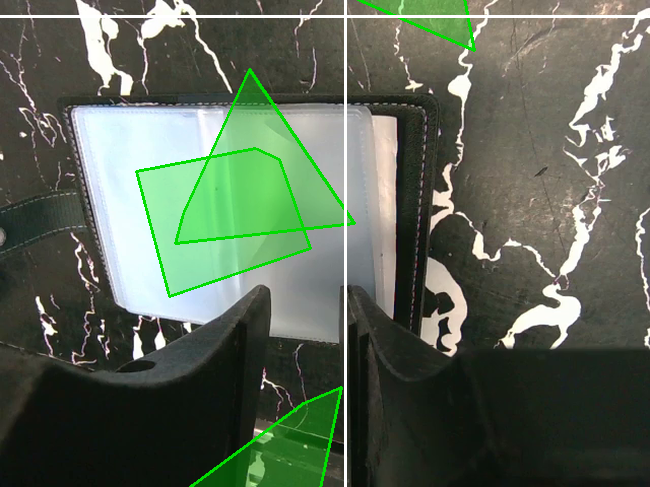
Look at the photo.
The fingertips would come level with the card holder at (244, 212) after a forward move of 29 mm.
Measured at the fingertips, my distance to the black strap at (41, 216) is 130 mm.
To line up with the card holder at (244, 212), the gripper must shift left.
